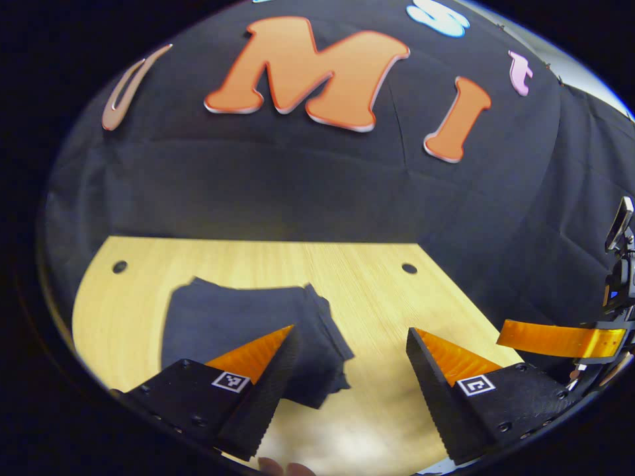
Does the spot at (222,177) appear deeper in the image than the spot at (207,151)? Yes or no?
yes
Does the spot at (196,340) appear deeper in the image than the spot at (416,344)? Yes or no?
yes
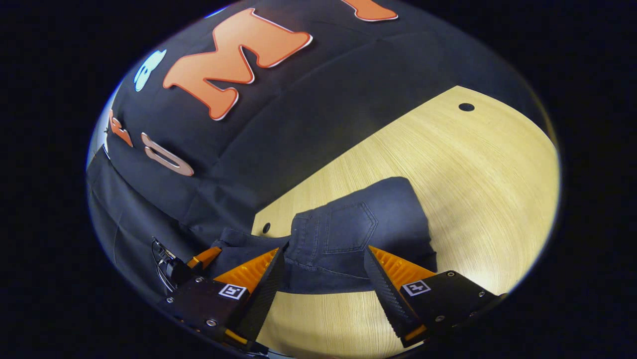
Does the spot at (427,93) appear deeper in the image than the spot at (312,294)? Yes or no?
yes
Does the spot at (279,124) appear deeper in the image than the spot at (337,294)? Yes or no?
yes
